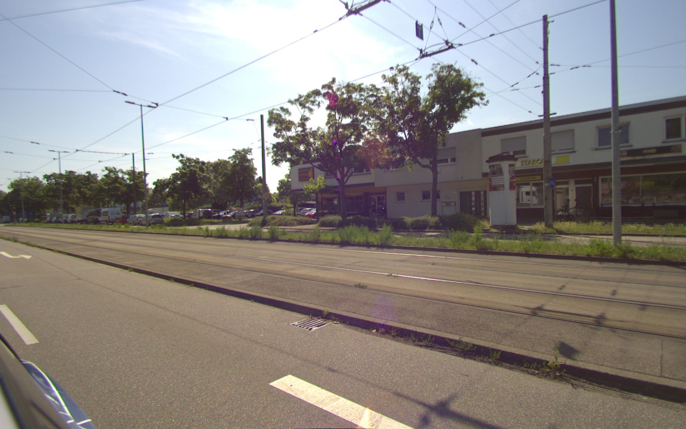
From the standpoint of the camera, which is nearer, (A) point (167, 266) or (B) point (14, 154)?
(A) point (167, 266)

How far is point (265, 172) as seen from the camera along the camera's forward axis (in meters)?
34.7

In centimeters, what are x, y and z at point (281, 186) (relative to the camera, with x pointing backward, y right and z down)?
(-6986, -1095, -505)

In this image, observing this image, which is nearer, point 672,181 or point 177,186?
point 672,181

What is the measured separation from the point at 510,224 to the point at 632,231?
5232mm

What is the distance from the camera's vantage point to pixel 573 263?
27.3 feet

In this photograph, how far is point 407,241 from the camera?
12.8 m

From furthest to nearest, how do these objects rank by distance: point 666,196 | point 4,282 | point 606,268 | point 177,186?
point 177,186
point 666,196
point 4,282
point 606,268

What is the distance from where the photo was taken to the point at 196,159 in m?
47.7

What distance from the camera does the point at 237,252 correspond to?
13.3 metres

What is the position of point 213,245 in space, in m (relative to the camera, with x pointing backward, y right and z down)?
(-16.61, -5.79, 1.43)

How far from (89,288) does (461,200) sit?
28.2m

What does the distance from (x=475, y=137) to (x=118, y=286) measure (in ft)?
85.4

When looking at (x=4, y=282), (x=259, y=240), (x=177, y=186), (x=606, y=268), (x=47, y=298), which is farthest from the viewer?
(x=177, y=186)

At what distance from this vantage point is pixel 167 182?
4790 cm

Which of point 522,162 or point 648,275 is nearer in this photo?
point 648,275

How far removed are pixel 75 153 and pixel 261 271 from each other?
20586mm

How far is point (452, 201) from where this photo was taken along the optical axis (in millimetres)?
30931

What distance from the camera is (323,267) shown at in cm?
913

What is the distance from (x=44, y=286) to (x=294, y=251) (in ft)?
22.9

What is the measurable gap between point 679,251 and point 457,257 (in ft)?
16.0

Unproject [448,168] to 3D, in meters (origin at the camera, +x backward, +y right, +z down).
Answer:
(-29.01, 9.05, -3.58)

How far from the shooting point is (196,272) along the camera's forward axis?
912cm
